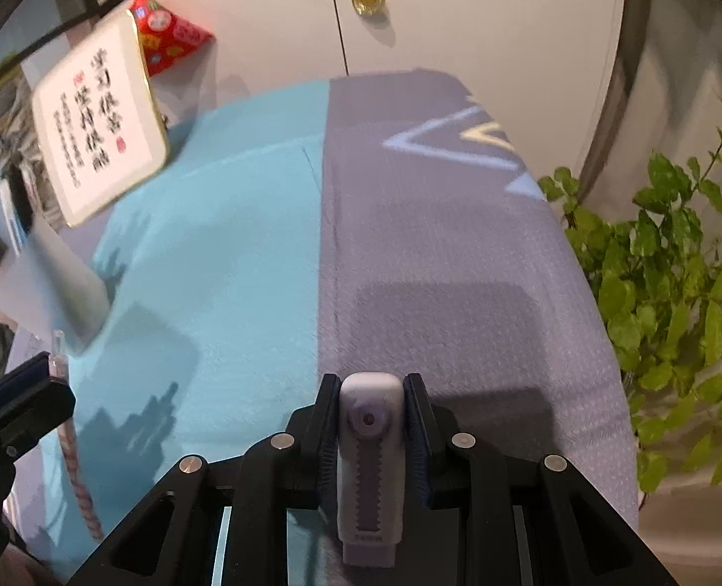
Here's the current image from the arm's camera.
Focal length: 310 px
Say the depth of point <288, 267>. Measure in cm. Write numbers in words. Seventeen centimetres
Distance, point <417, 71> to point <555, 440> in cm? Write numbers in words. Forty-four centimetres
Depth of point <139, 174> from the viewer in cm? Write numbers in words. Twenty-seven centimetres
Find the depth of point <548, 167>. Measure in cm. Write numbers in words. Fifty-eight centimetres
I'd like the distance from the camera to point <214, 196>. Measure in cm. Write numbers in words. Twenty-three centimetres
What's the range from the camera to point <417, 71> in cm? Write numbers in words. Thirty-four centimetres
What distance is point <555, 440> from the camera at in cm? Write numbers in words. Ten centimetres
